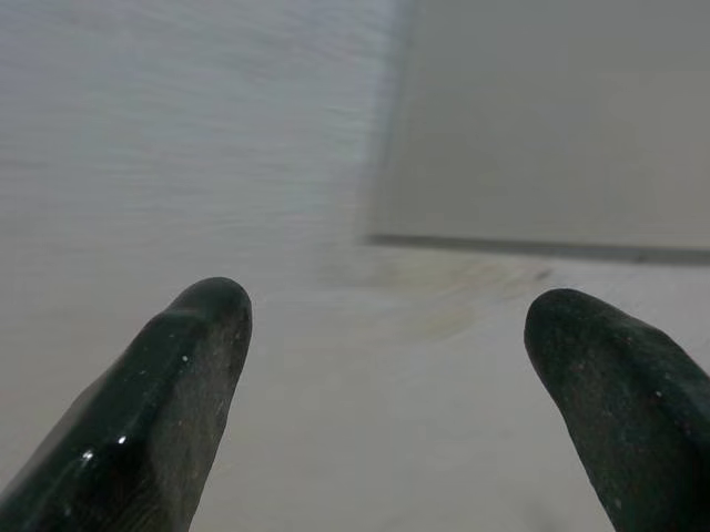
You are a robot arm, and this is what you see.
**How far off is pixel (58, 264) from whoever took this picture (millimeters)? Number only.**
165

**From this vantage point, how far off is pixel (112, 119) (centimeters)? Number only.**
14.6

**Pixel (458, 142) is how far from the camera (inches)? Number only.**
6.8

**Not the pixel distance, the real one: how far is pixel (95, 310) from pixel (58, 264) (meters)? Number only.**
0.023

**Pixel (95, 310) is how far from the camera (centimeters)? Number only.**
17.6

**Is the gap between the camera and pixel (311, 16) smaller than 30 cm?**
yep

